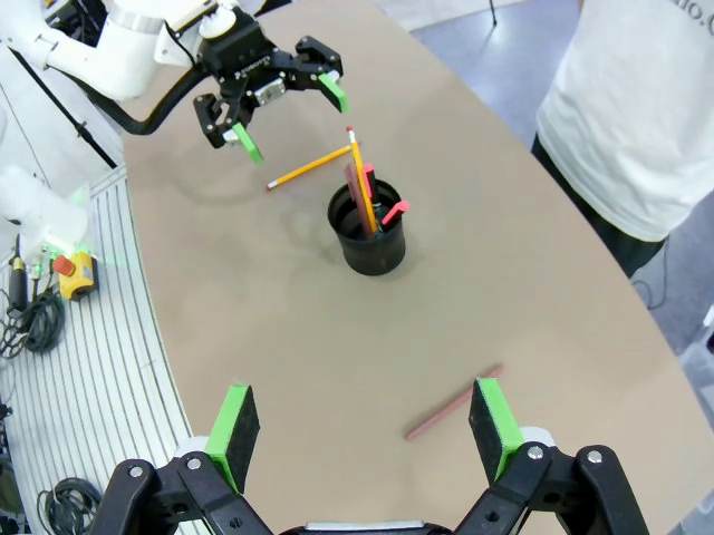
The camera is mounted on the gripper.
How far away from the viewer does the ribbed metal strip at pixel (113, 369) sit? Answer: 67.3 cm
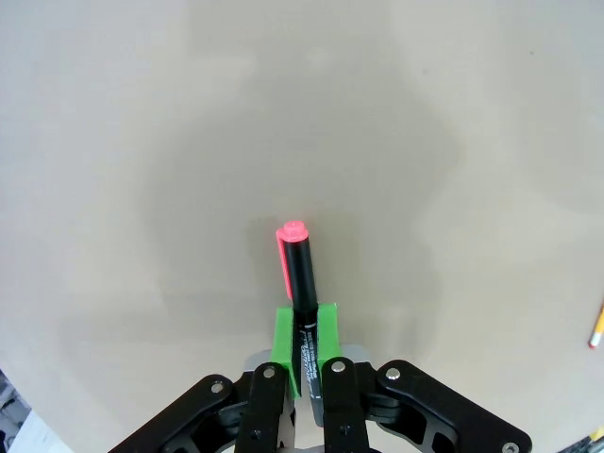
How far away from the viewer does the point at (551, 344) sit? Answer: 18.7 cm
